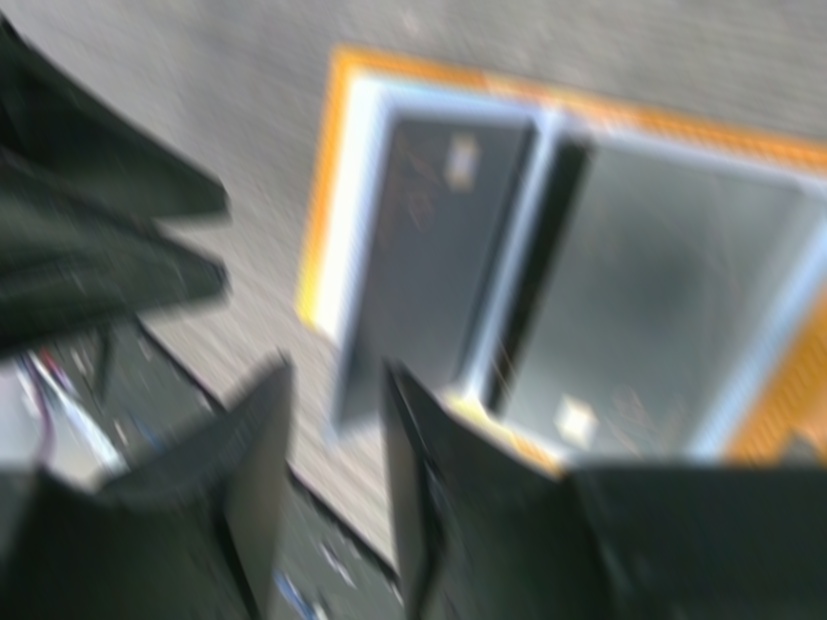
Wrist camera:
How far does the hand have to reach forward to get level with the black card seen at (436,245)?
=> 23mm more.
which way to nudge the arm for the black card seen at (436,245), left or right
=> Confirmed: right.
